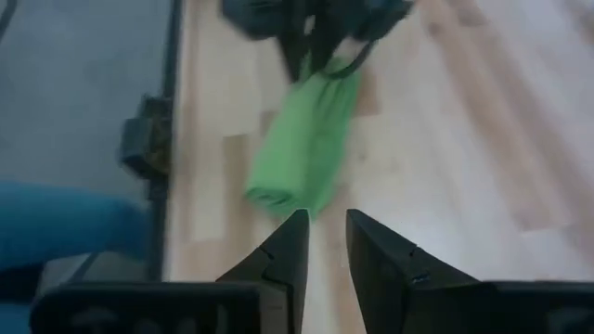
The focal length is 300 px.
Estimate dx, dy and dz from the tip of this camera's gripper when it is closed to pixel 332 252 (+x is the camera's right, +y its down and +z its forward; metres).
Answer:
(0.020, 0.057, 0.156)

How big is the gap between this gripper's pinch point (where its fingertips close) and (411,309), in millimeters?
49

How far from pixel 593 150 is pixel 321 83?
282 millimetres

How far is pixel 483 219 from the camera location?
0.885 feet

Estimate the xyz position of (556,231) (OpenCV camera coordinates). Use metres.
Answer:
(0.228, 0.056, 0.261)

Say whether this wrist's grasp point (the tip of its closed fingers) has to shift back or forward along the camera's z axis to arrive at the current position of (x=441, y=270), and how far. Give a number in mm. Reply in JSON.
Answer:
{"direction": "back", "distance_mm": 46}

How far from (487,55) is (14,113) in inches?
66.34

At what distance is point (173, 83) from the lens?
1.198ft

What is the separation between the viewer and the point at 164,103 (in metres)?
0.334

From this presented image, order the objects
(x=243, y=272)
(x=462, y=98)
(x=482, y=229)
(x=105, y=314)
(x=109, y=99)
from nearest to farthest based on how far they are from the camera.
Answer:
(x=105, y=314)
(x=243, y=272)
(x=482, y=229)
(x=462, y=98)
(x=109, y=99)

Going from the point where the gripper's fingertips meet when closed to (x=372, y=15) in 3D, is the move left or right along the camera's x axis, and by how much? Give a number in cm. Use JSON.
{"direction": "right", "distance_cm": 5.1}

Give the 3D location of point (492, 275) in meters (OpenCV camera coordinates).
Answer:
(0.163, 0.090, 0.248)

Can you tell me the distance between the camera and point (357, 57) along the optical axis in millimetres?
364

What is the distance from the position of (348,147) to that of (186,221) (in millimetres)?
177

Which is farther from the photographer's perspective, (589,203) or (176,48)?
(176,48)

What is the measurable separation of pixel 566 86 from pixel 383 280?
394mm

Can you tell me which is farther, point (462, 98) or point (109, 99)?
point (109, 99)

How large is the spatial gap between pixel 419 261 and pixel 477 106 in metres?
0.323

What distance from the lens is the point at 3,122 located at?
1.232m

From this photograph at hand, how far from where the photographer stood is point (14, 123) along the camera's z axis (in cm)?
122.5

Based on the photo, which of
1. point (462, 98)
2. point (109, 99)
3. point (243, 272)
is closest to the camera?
point (243, 272)

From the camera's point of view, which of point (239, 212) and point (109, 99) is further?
point (109, 99)

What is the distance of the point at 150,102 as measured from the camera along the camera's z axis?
30.4 cm

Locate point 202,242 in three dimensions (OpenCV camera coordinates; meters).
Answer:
(-0.088, 0.069, 0.276)

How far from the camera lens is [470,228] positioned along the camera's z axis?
0.875 ft

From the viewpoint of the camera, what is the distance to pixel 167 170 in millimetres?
298

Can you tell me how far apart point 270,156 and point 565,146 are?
296 millimetres
